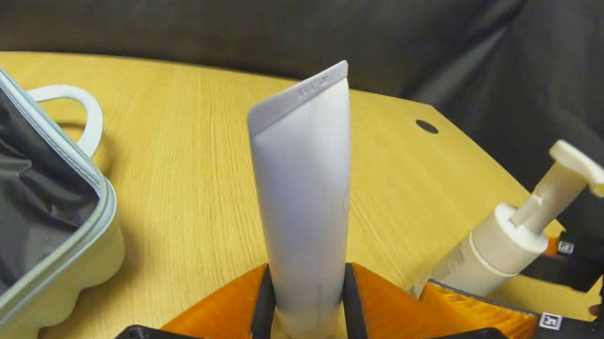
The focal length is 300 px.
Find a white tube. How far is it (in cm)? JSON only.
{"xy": [301, 132], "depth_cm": 7.8}
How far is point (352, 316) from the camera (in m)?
0.091
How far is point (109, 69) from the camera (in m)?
0.372
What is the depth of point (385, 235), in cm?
27.2
